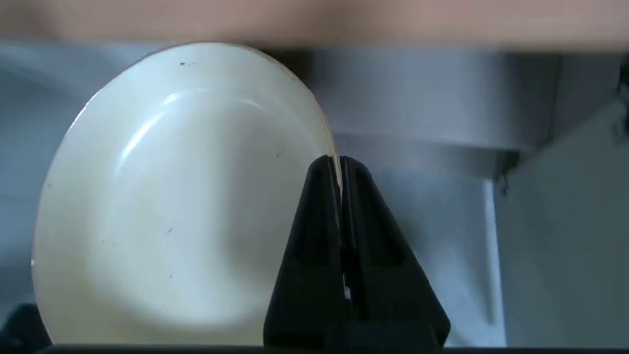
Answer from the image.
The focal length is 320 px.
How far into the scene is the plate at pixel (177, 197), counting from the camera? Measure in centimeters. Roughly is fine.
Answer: 18 cm
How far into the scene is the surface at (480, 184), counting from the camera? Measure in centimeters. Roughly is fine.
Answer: 80 cm
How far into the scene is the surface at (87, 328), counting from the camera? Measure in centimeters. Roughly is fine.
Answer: 15 cm
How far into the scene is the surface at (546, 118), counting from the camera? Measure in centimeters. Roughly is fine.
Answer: 49 cm
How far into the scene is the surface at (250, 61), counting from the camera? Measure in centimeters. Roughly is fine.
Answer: 15 cm
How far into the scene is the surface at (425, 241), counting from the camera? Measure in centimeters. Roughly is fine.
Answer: 89 cm
